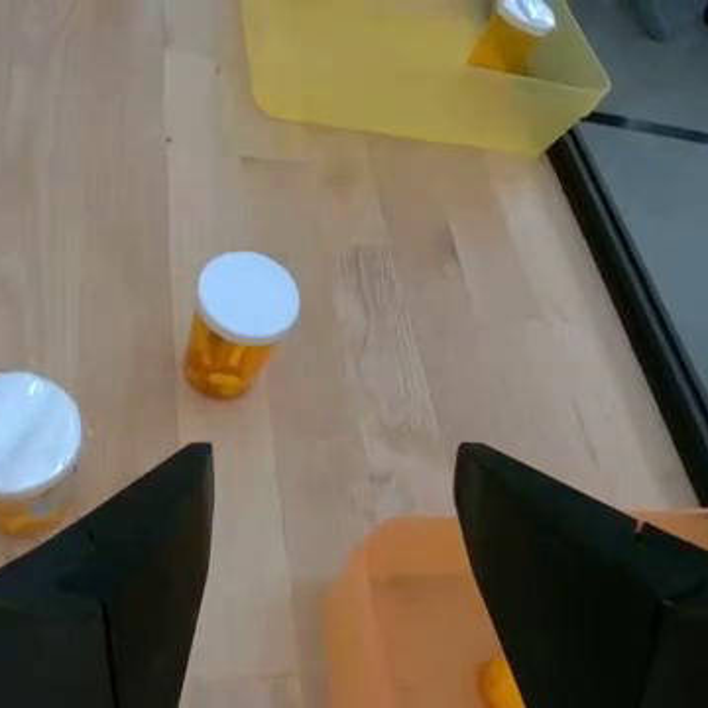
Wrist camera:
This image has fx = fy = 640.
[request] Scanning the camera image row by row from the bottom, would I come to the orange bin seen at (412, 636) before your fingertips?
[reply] yes
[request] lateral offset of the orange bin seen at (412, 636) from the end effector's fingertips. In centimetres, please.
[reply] right: 5.2 cm
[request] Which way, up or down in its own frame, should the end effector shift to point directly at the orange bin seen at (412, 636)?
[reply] down
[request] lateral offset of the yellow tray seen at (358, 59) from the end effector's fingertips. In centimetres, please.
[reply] right: 4.4 cm
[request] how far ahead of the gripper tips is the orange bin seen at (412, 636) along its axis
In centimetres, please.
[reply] 12.5 cm
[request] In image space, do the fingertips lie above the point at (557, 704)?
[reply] yes
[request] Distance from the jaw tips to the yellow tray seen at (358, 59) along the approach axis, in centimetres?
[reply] 34.5 cm
